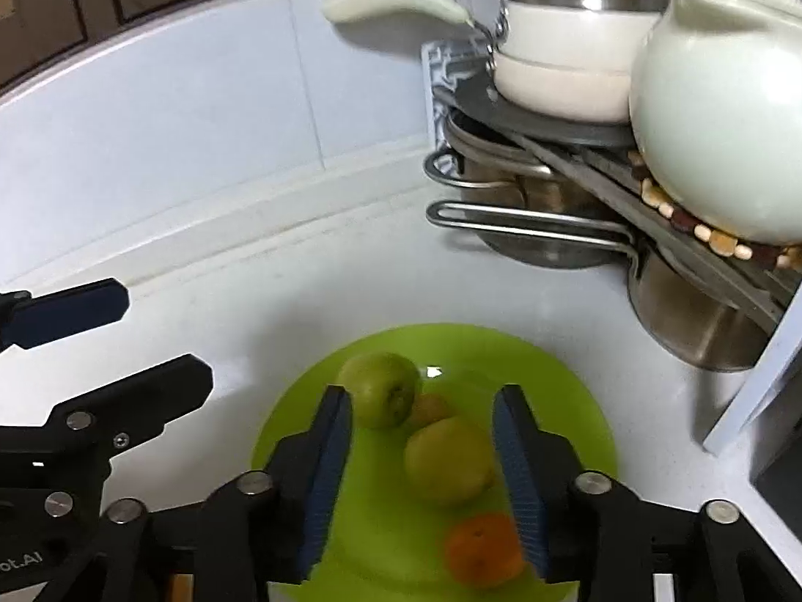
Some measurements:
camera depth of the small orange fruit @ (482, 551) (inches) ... 7.3
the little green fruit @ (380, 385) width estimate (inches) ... 1.9
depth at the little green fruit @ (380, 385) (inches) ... 10.2
